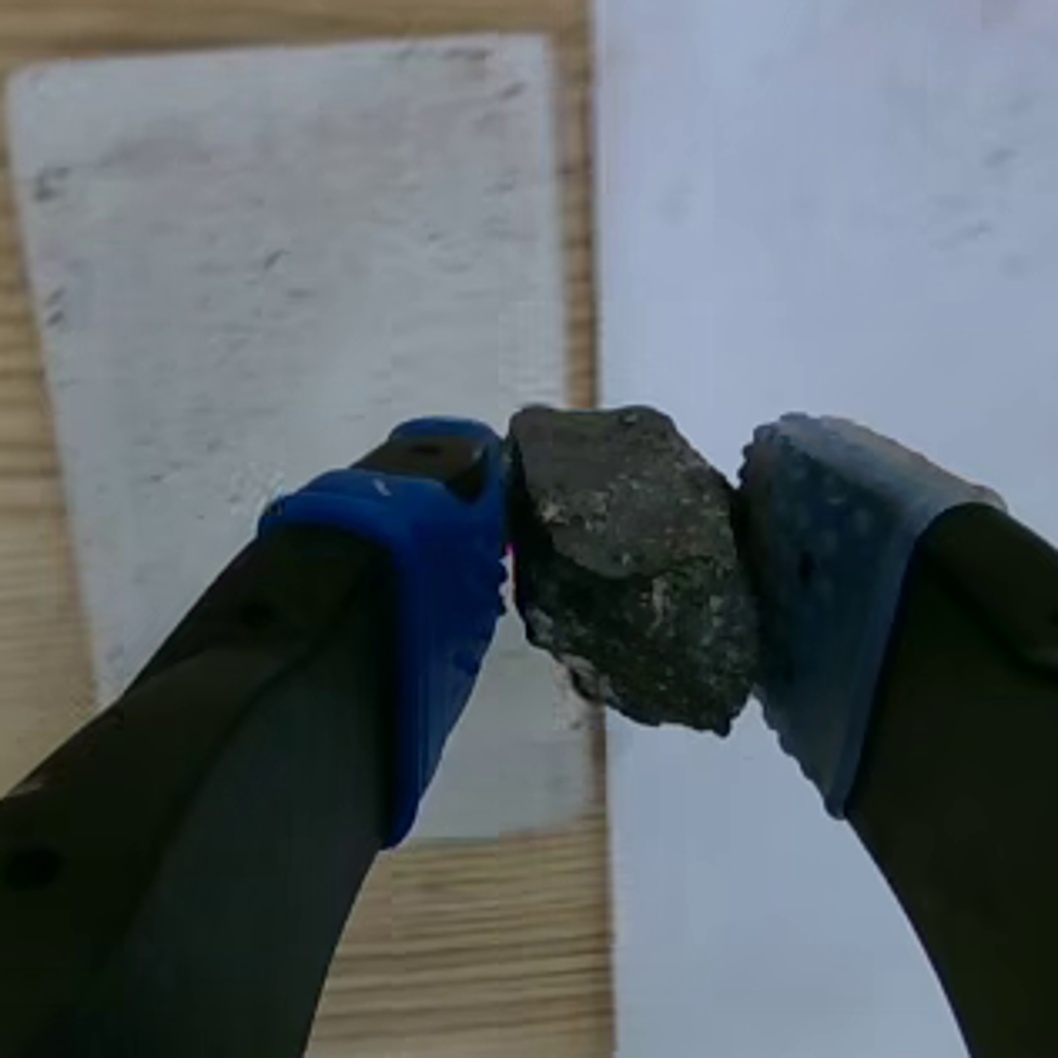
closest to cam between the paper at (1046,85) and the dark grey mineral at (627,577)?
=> The dark grey mineral
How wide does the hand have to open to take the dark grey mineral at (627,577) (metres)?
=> 0.022 m
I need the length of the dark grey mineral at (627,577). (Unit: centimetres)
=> 3.1 cm
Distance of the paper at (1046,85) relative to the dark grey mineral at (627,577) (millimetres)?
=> 89 mm
